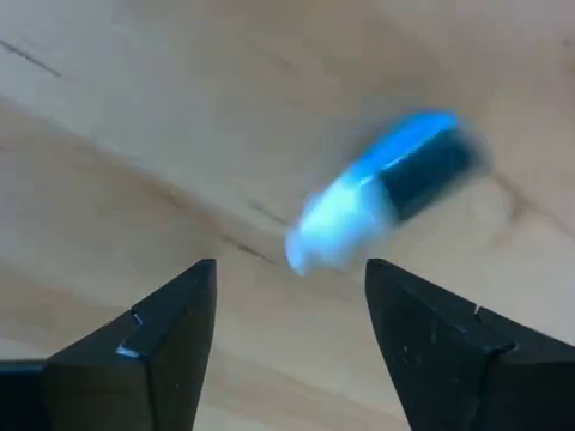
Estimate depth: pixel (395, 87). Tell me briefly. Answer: Depth: 3.7 inches.
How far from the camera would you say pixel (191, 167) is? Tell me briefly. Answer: I'd estimate 3.8 inches.
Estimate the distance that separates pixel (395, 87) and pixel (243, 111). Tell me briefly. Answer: Around 1.4 inches, point to point.
